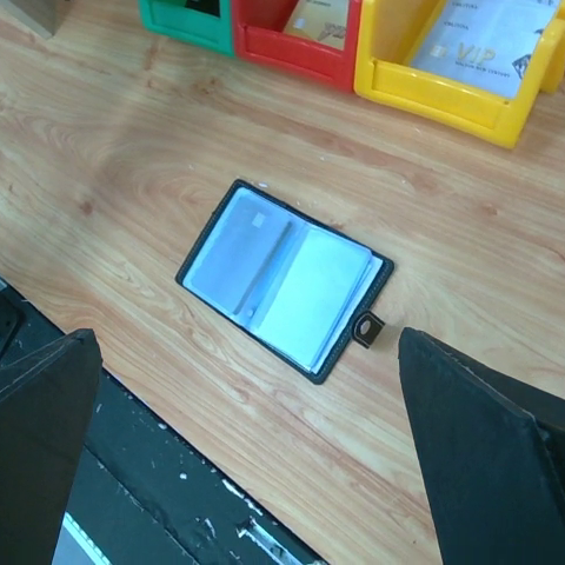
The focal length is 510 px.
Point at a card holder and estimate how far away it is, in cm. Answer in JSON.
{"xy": [276, 270], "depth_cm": 39.1}
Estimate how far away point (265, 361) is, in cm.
39.0
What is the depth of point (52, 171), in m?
0.55
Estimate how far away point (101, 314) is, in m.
0.48
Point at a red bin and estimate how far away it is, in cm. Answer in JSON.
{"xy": [268, 47], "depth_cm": 40.0}
